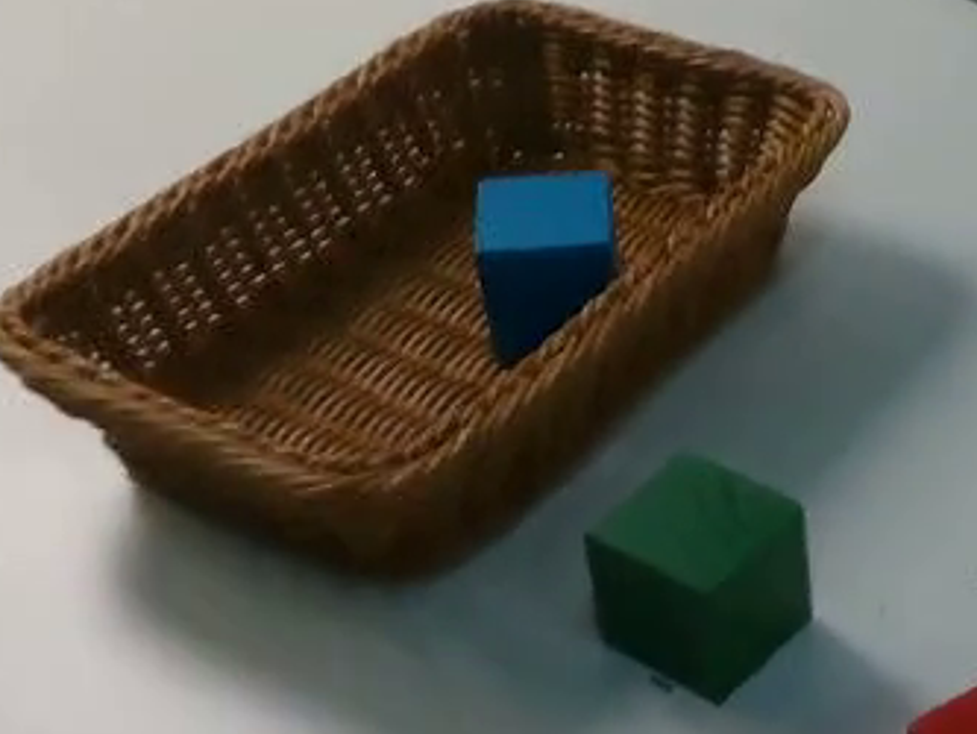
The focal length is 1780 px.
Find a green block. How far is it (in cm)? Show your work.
Pixel: (699, 559)
Edge pixels: (620, 650), (783, 498)
Apparent size = √((783 - 620)² + (650 - 498)²) = 223 px
Actual size ≈ 7.2 cm
Depth = focal length × actual size / apparent size = 1780 × 7.2 / 223 = 57.5 cm
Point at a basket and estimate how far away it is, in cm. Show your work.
Pixel: (268, 336)
Edge pixels: (142, 481), (791, 70)
Apparent size = √((791 - 142)² + (481 - 70)²) = 768 px
Actual size ≈ 29.5 cm
Depth = focal length × actual size / apparent size = 1780 × 29.5 / 768 = 68.4 cm
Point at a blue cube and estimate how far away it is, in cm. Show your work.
Pixel: (541, 227)
Edge pixels: (480, 273), (615, 263)
Apparent size = √((615 - 480)² + (273 - 263)²) = 135 px
Actual size ≈ 4.8 cm
Depth = focal length × actual size / apparent size = 1780 × 4.8 / 135 = 63.3 cm
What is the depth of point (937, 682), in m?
0.558
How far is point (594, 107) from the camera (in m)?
0.769
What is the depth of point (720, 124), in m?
0.735
